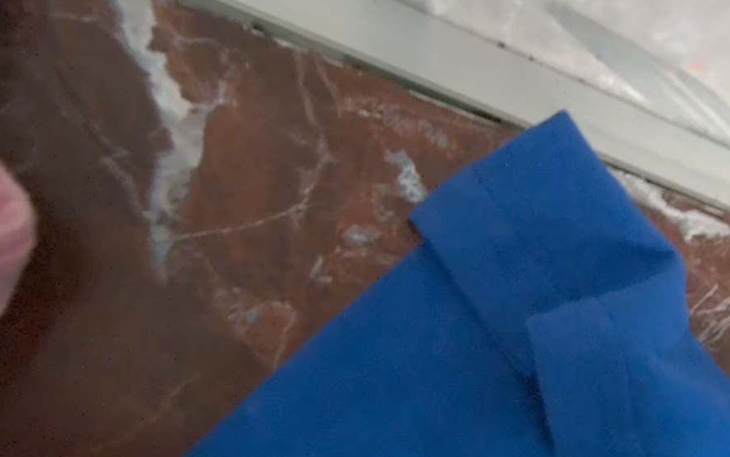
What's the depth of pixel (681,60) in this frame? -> ~148 millimetres
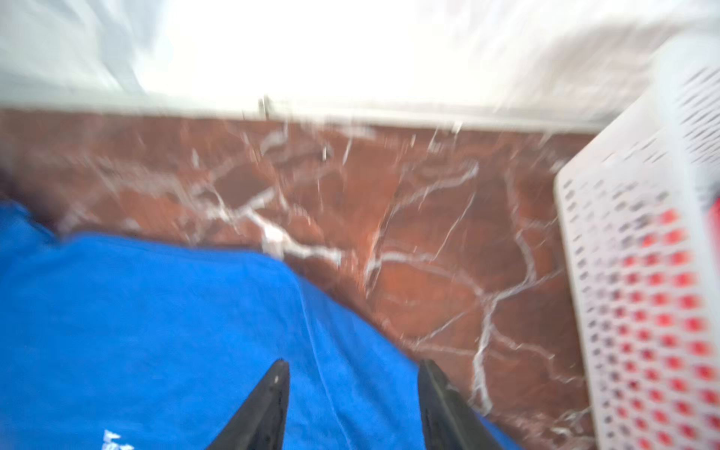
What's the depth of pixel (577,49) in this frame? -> ~199 millimetres
